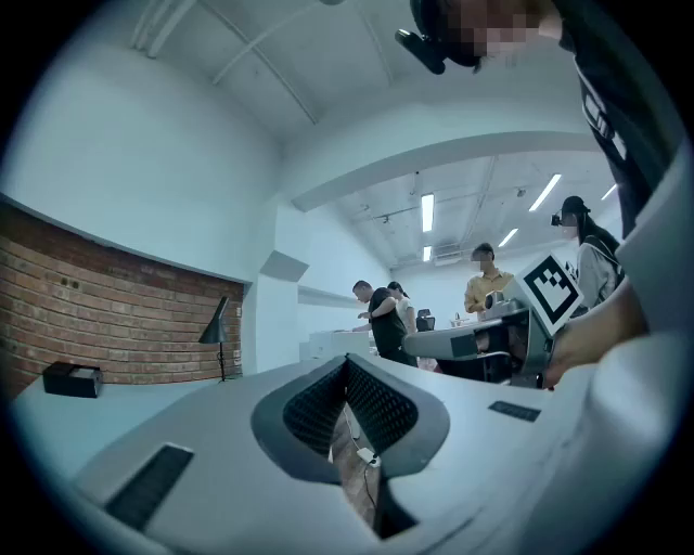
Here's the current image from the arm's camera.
- How much farther off is the spot at pixel (x=332, y=209) than the spot at pixel (x=282, y=194)?
A) 4.2 ft B) 7.8 ft
- A
- please estimate depth for the spot at pixel (x=351, y=285)
A) 4.6 ft B) 8.5 ft
- B
- From this vantage point, how far off is the spot at pixel (x=256, y=227)?
A) 3.7 ft B) 22.4 ft C) 12.3 ft D) 6.8 ft
- A
- How far does the camera sit from the spot at pixel (x=395, y=273)?
A) 88.1 ft B) 40.3 ft C) 18.5 ft
- C
- please estimate depth for the spot at pixel (x=329, y=188)
A) 6.0 ft B) 3.8 ft
- B
- I'd like the distance from the camera to the spot at pixel (x=369, y=229).
A) 11.3 ft B) 21.2 ft C) 6.1 ft
- A
